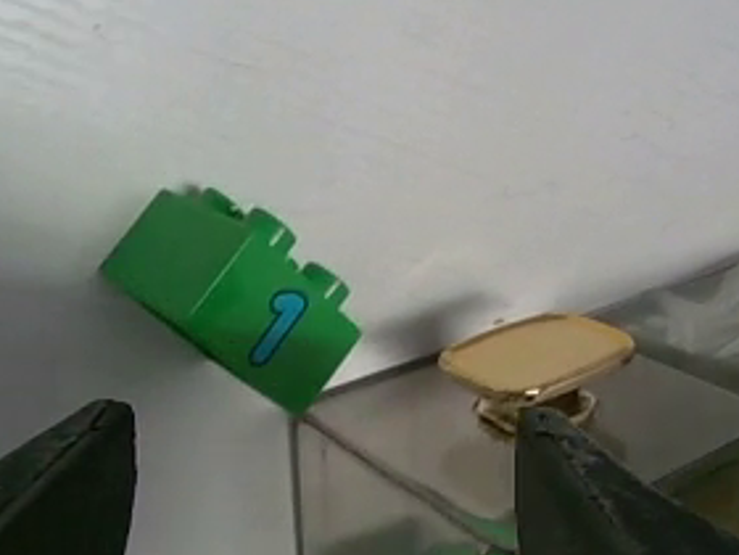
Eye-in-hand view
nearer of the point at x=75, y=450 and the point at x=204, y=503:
The point at x=75, y=450.
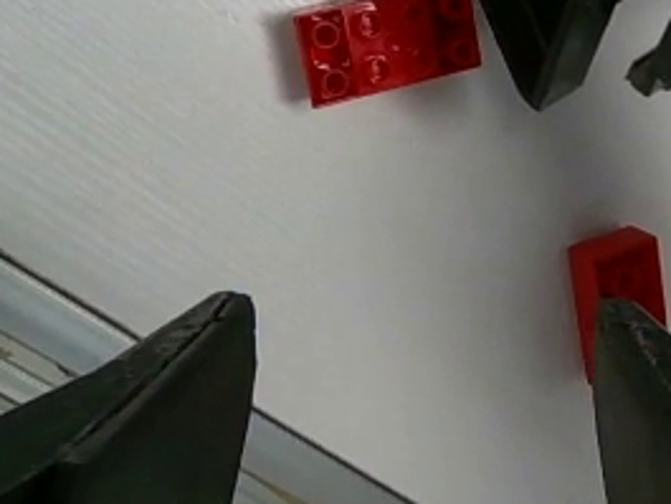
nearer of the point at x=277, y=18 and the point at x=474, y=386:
The point at x=277, y=18.
